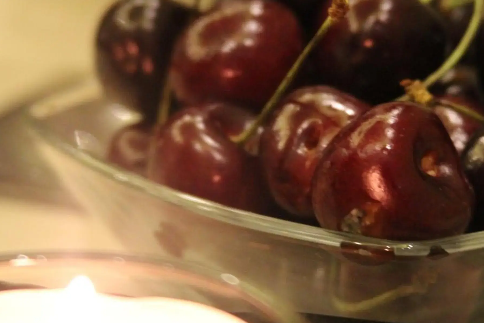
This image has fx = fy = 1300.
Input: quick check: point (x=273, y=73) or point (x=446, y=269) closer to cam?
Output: point (x=446, y=269)
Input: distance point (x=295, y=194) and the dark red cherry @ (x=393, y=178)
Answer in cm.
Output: 2.0
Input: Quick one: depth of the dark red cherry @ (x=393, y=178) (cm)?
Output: 19.0
